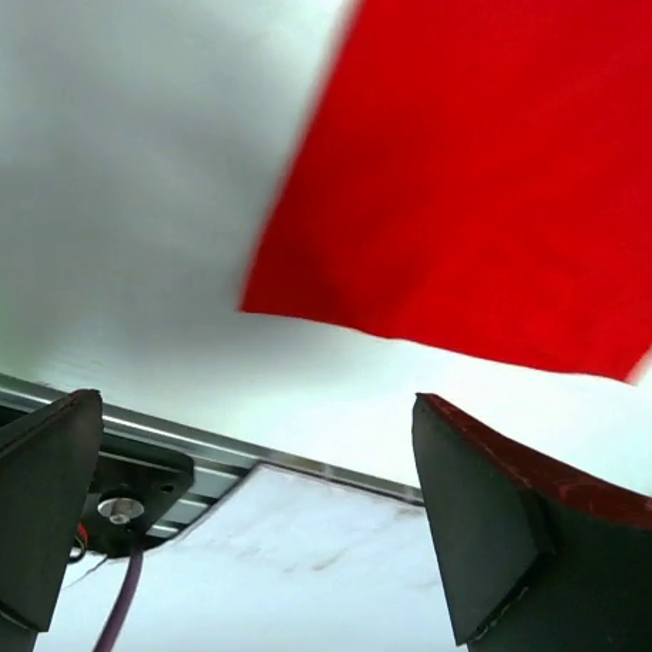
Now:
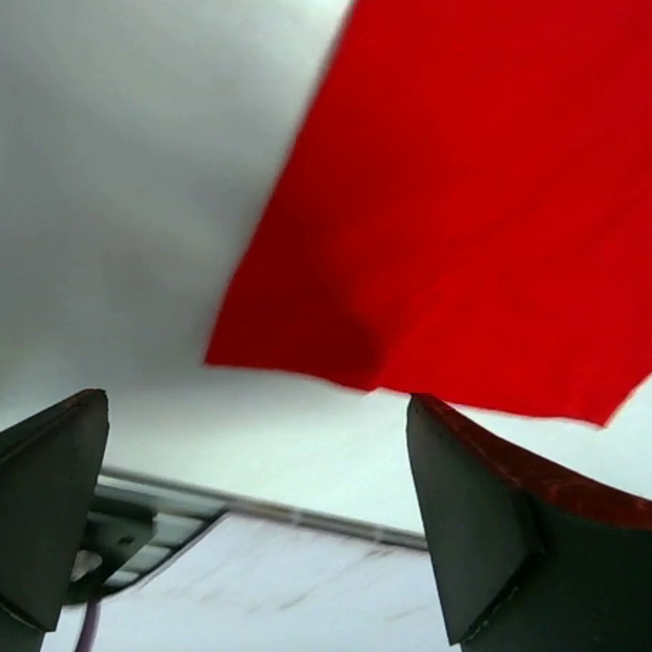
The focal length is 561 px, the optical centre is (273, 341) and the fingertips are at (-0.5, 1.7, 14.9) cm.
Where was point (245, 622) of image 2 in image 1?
[281, 583]
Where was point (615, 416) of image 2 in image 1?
[638, 373]
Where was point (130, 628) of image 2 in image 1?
[172, 584]
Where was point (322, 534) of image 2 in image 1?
[353, 492]
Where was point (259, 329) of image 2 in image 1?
[291, 277]
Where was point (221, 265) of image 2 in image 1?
[249, 225]
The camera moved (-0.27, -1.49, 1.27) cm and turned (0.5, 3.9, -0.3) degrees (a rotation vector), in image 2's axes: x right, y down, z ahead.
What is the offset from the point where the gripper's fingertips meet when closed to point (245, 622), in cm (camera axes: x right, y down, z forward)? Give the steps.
Same point in image 1: (281, 583)
Lens distortion: small
With the camera's turn undone = (281, 583) rotated by (-0.5, -3.9, 0.3) degrees = (241, 589)
Shift in y = 589 - 622 = -33 px
Pixels from centre = 589 - 341 = 248 px
Depth = (focal length · move down - pixels from centre · move ahead) / shift = (561 · (-1.49) - 248 · 1.27) / (-33) = (-835.89 - 314.96) / (-33) = -1150.85 / (-33) = 34.9 cm
Right of the camera ≈ -1.8 cm
Down from the camera ≈ 17.7 cm
From the fingertips = (right, down, depth) - fingertips = (-1.8, 17.7, 34.9) - (-0.5, 1.7, 14.9) = (-1.3, 16.0, 20.0) cm
Would closing now pinch that exact spot? no
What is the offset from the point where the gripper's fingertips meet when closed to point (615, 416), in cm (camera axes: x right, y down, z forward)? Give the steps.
Same point in image 1: (638, 373)
Lens distortion: small
With the camera's turn undone = (638, 373) rotated by (-0.5, -3.9, 0.3) degrees = (586, 378)
Shift in y = 378 - 416 = -38 px
Pixels from centre = 378 - 341 = 37 px
Depth = (focal length · move down - pixels from centre · move ahead) / shift = (561 · (-1.49) - 37 · 1.27) / (-38) = (-835.89 - 46.99) / (-38) = -882.88 / (-38) = 23.2 cm
Right of the camera ≈ 14.3 cm
Down from the camera ≈ 3.1 cm
From the fingertips = (right, down, depth) - fingertips = (14.3, 3.1, 23.2) - (-0.5, 1.7, 14.9) = (14.8, 1.4, 8.3) cm
Would closing now pinch that exact spot? no
